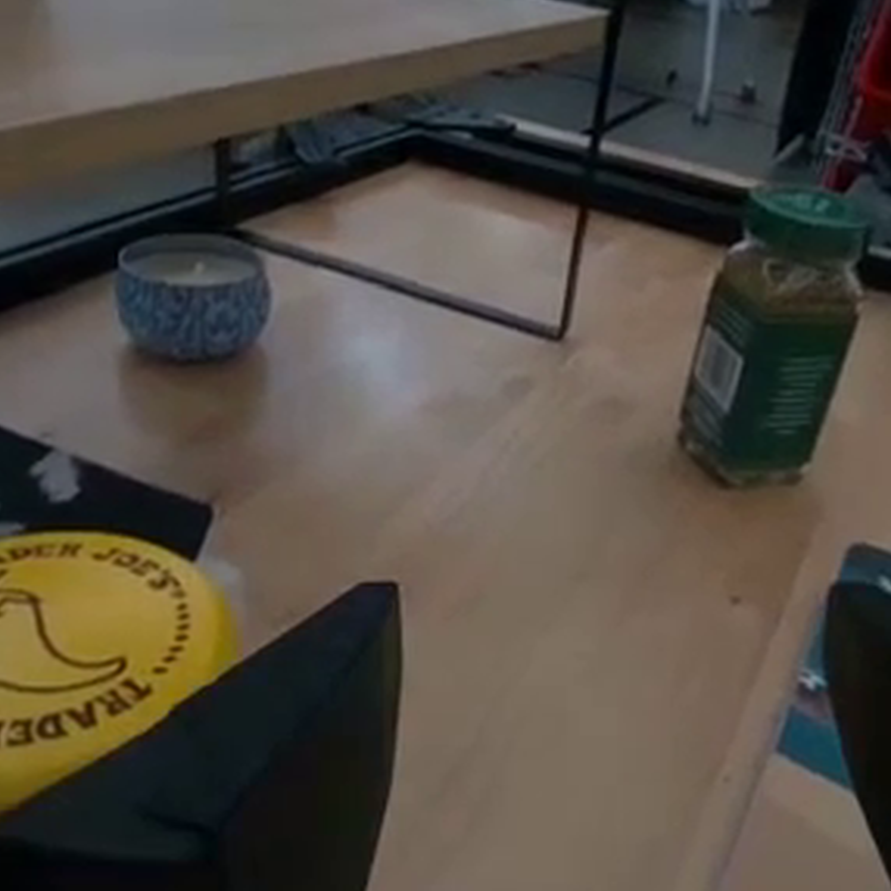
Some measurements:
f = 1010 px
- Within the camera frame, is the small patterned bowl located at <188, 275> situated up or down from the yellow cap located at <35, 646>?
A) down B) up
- B
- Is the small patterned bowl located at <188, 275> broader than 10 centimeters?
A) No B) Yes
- A
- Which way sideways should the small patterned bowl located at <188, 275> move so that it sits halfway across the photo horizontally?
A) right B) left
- A
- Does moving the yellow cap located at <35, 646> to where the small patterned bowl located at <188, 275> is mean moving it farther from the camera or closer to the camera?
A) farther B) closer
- A
